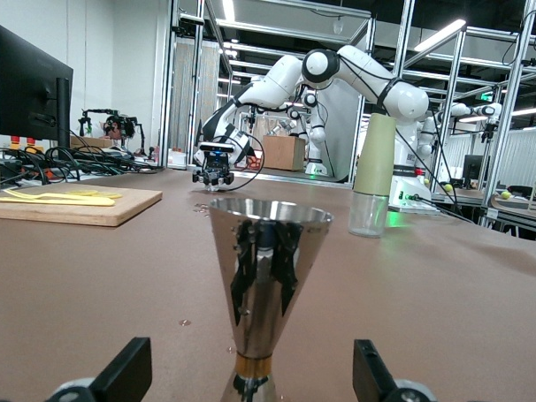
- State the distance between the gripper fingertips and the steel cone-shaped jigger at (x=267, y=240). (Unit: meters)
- About 0.076 m.
